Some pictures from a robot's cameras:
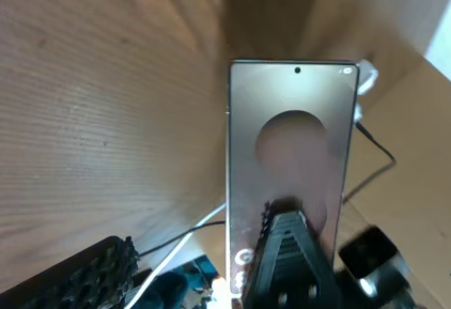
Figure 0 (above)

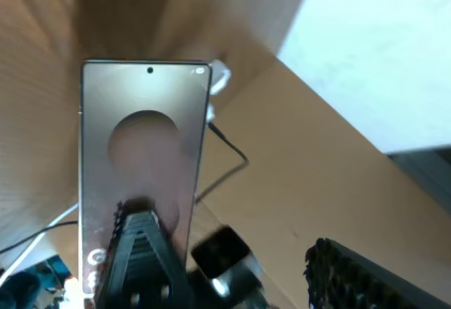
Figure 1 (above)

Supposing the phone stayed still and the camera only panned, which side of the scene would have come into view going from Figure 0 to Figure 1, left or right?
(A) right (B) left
A
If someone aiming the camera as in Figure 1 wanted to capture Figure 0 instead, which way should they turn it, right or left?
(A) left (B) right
A
